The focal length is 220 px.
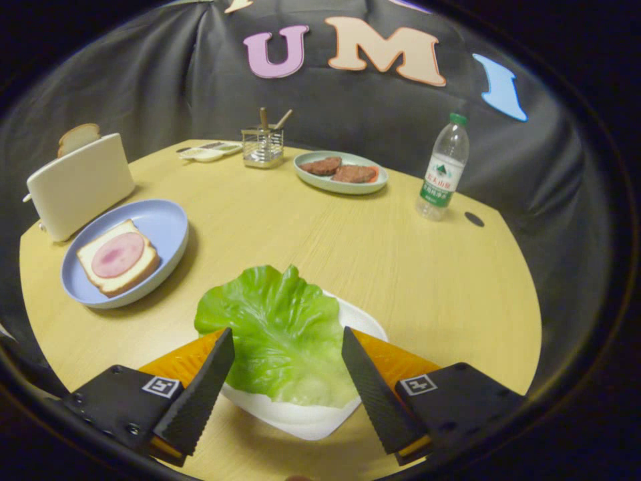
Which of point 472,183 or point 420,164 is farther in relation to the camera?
point 420,164

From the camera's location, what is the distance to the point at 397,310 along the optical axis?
0.227 metres

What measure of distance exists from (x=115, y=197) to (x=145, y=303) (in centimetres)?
30.9

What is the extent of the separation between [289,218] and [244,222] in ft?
0.230

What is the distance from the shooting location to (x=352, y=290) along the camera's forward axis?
24.5 centimetres

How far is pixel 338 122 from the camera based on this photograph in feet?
2.037

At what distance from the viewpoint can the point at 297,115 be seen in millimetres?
654

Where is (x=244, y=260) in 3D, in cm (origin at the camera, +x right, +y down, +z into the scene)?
(-9.5, 2.9, 26.1)

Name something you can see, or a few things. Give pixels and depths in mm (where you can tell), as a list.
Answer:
- green plate (340, 175): 444 mm
- blue plate (165, 224): 263 mm
- small white dish (205, 153): 516 mm
- bread slice (118, 259): 170 mm
- white tray (315, 417)
- white toaster (78, 184)

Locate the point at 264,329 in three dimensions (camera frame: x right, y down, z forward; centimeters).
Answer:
(-4.2, 7.8, 15.0)

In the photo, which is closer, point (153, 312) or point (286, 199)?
point (153, 312)

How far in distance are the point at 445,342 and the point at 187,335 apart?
0.278 m

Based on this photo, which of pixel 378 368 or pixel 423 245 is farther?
pixel 423 245

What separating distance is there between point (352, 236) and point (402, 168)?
0.467 metres

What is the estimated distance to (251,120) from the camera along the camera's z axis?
727mm

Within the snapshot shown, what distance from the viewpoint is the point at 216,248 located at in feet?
0.887

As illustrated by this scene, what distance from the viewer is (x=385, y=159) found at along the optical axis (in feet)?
2.112

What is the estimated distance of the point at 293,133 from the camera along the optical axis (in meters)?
0.705
